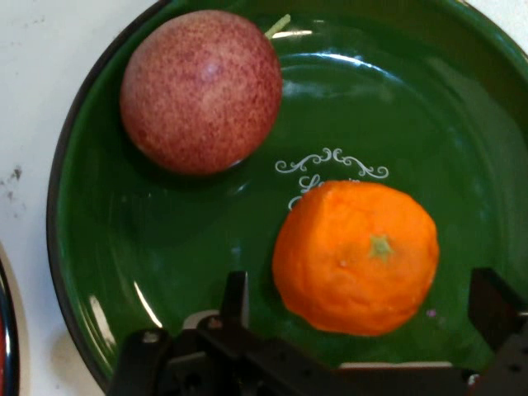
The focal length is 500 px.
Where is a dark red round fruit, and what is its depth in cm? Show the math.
Position in the image: (202, 86)
Endpoints: (143, 151), (262, 33)
Size in the image = √((262 − 143)² + (151 − 33)²) = 168 px
Physical size ≈ 6.6 cm
Depth = focal length × physical size / size in the image = 500 × 6.6 / 168 = 19.6 cm
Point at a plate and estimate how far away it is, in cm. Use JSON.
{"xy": [406, 98], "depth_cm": 24.8}
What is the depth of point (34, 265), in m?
0.21
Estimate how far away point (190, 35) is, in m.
0.18
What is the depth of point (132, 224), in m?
0.22
